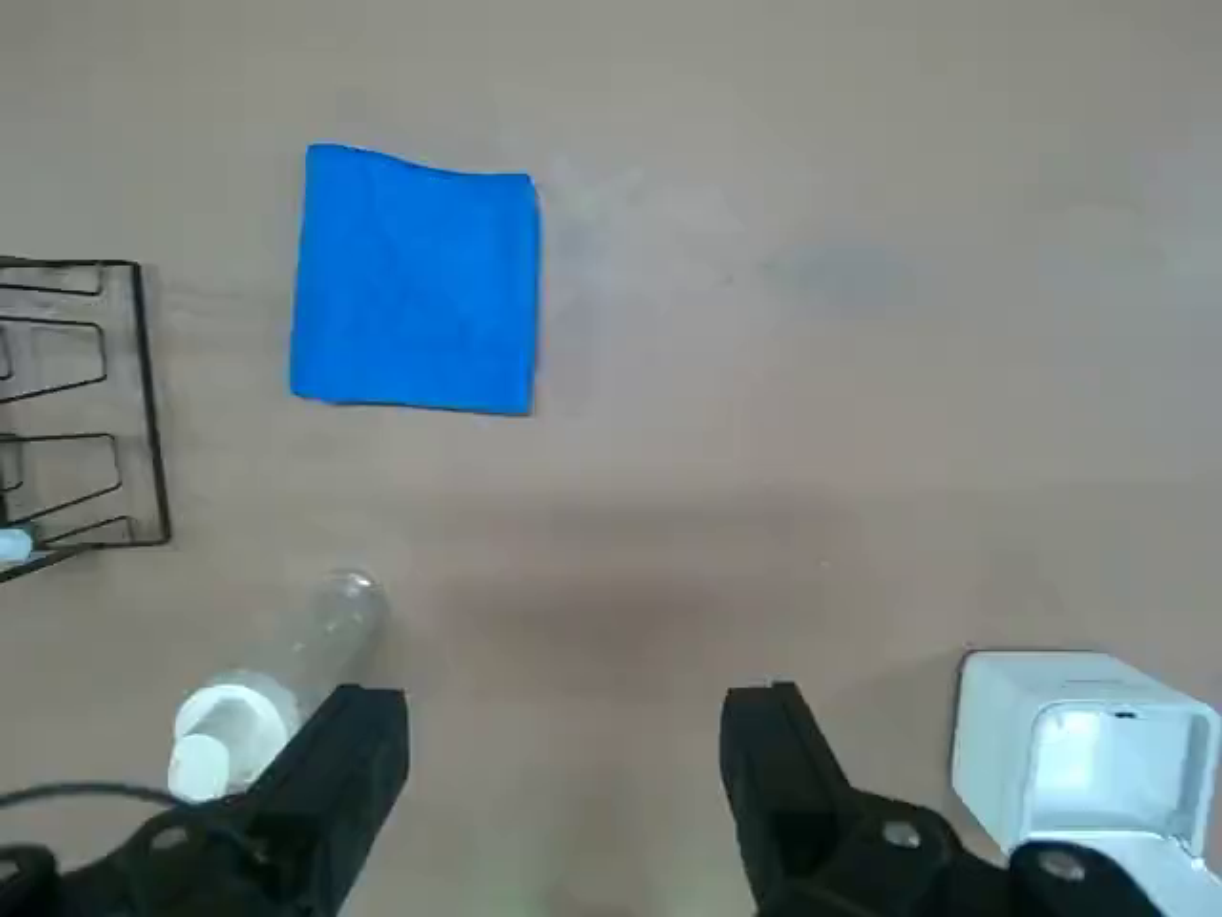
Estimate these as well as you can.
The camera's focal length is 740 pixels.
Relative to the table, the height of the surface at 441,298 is 3.5 centimeters.
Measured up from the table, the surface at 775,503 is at 0.0 centimeters.
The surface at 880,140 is 0.0 centimeters above the table.
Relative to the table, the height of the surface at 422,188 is 3.2 centimeters.
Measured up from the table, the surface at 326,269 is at 3.7 centimeters.
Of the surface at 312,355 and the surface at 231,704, the surface at 312,355 is lower.
